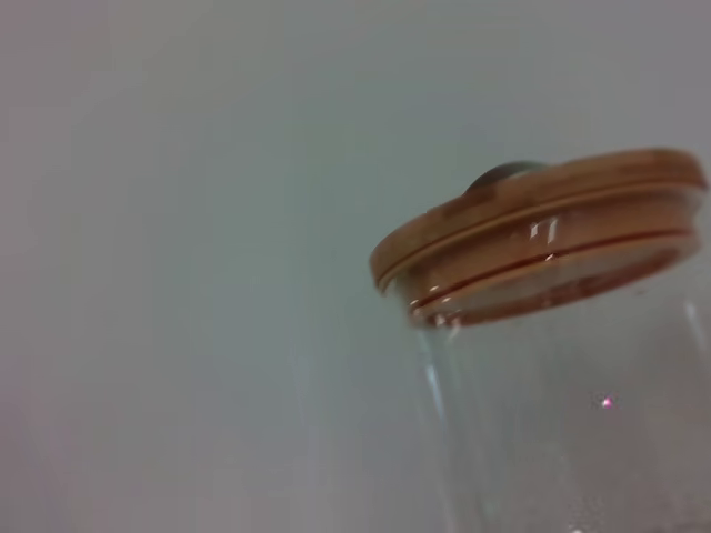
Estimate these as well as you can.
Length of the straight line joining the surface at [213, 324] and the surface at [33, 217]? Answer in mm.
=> about 224 mm
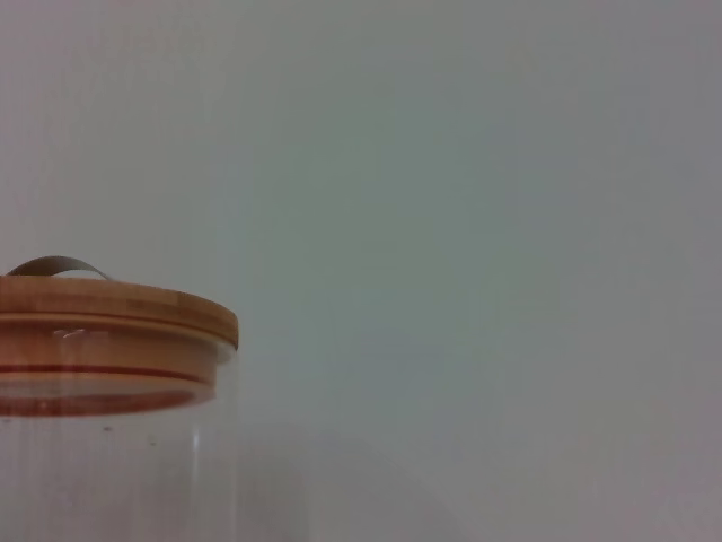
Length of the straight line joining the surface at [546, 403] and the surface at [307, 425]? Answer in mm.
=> about 132 mm
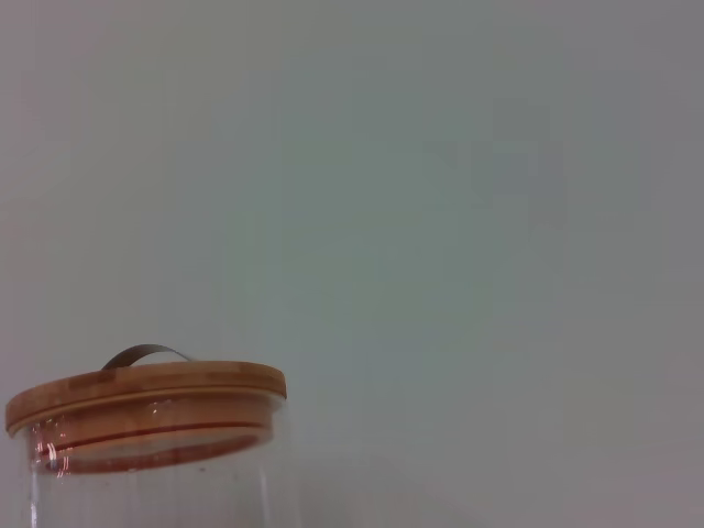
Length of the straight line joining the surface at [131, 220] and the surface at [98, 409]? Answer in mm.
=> about 245 mm
